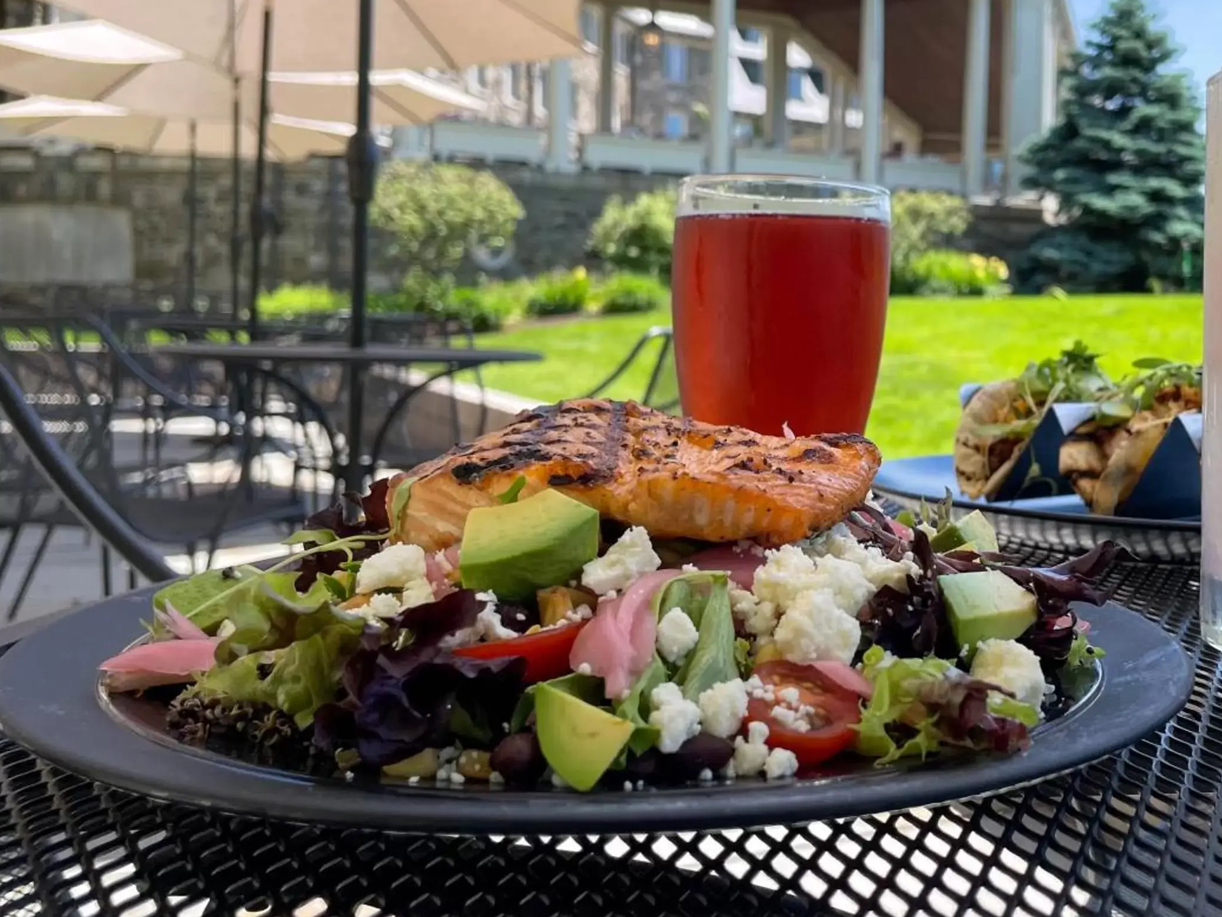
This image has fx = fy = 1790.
How wide do my fingers need to spread to hold the glass of red beer at (779, 300), in centimeters? Answer: 8.4 cm
Need the closer of the grilled salmon fillet at (646, 476) and the second plate of food at (1084, 524) to the camera. Answer: the grilled salmon fillet
